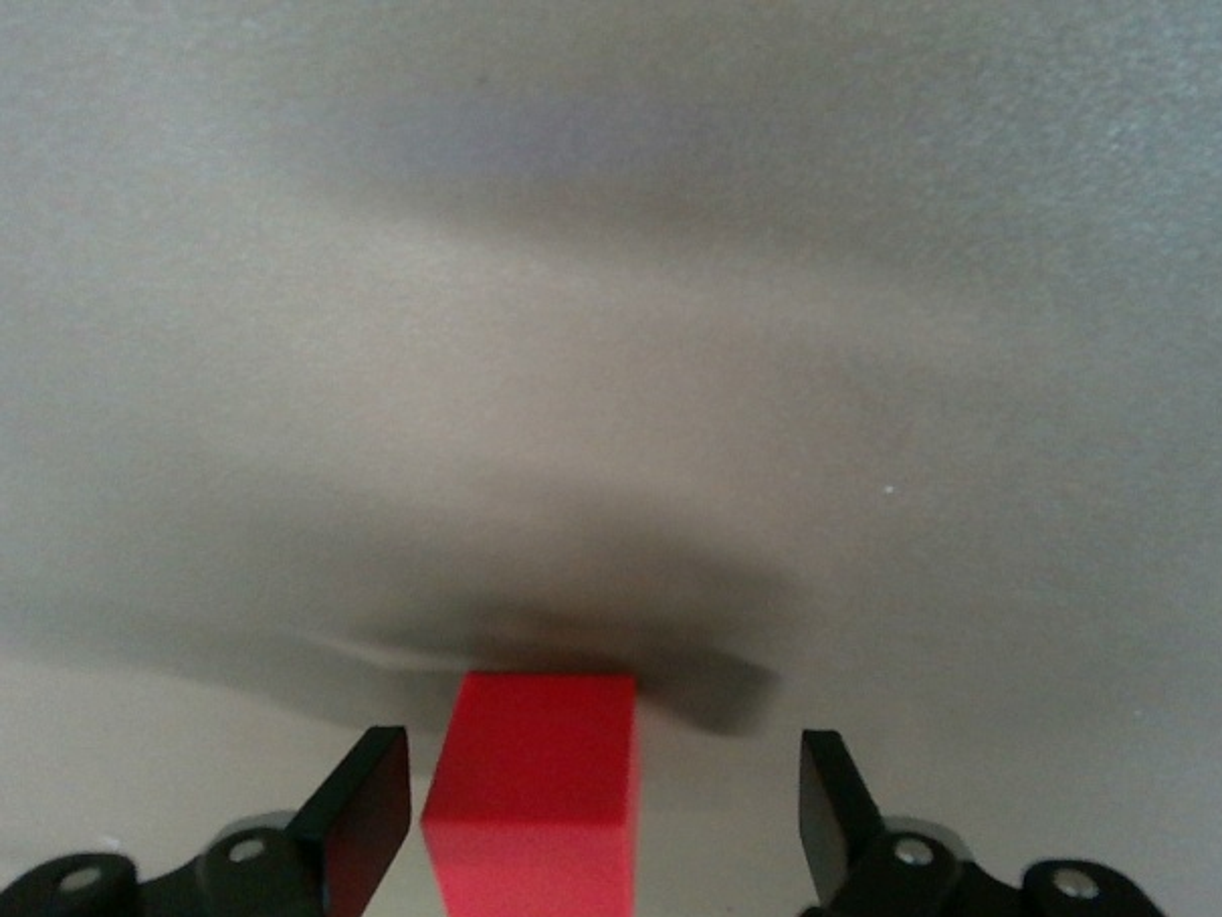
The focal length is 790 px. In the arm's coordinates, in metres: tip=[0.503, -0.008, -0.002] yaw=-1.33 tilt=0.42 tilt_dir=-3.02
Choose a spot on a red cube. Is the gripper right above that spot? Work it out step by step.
Red cube: pixel (532, 802)
Where the gripper would land: (603, 789)
Offset right in the image: about -0.009 m
Offset up in the image: about 0.025 m
Image right, in the arm's axes = (cos(yaw), sin(yaw)) = (cos(-1.33), sin(-1.33)) = (0.238, -0.971)
Image up, in the arm's axes = (-sin(yaw), cos(yaw)) = (0.971, 0.238)
Move = offset right * image right + offset up * image up = -0.009 * (0.238, -0.971) + 0.025 * (0.971, 0.238) = (0.022, 0.015) m
New position = tip + move = (0.503, -0.008) + (0.022, 0.015) = (0.525, 0.007) m
Length of the move = sqrt(0.022^2 + 0.015^2) = 0.027 m
Lined up (within 0.02 m)? 0.027 >= 0.02, so no
